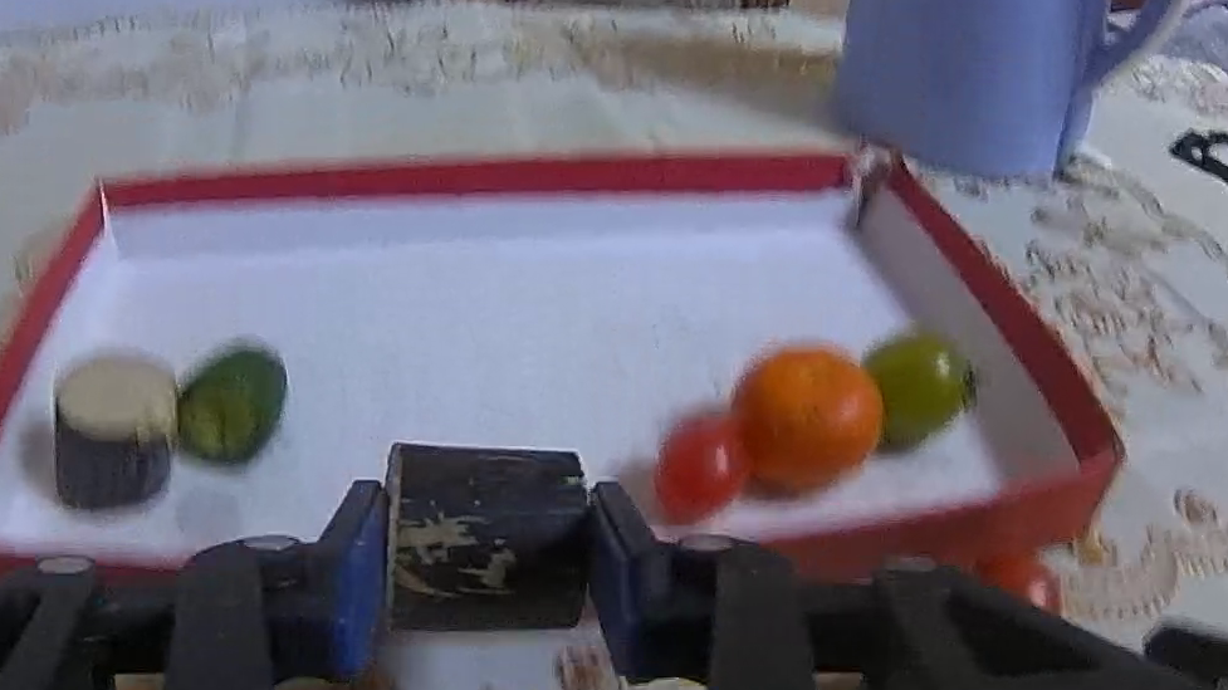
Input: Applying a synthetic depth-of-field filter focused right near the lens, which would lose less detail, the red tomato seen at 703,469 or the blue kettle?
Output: the red tomato
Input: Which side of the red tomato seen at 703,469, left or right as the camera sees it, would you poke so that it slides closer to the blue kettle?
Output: left
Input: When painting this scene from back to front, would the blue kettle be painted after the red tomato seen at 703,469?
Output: no
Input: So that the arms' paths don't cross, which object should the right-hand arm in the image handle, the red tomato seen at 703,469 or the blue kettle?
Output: the blue kettle
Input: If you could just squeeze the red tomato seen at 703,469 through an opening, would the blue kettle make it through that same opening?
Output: no
